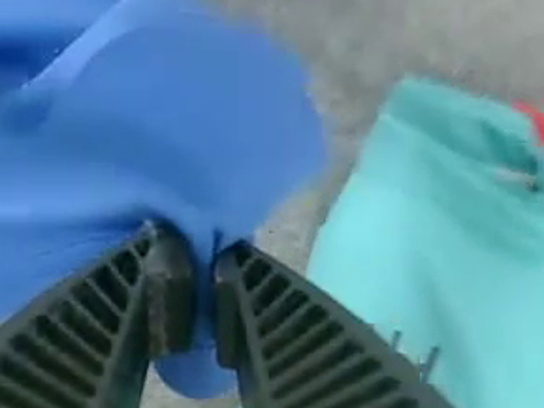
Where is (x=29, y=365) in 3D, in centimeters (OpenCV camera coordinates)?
(-2.7, 1.8, 9.8)

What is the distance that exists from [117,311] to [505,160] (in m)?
0.202

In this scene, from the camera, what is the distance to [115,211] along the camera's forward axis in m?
0.159

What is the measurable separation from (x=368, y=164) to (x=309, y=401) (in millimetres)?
184

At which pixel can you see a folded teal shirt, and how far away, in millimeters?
(522,299), 290 millimeters

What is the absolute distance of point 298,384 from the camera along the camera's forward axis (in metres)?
0.101

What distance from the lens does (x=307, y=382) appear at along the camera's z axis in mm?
102

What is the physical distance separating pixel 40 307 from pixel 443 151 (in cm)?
19.1

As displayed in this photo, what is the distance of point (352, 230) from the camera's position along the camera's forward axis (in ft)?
0.920

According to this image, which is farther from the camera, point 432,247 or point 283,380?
point 432,247

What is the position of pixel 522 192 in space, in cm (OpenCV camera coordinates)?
(8.1, -0.4, 28.4)

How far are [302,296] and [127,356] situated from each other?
0.080 ft

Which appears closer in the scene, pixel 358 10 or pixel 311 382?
pixel 311 382

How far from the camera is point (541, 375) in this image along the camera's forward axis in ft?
0.954

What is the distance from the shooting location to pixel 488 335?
0.289 meters

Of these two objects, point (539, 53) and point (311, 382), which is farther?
point (539, 53)

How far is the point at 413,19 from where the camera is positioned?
0.315 metres

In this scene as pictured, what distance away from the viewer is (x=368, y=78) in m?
0.313
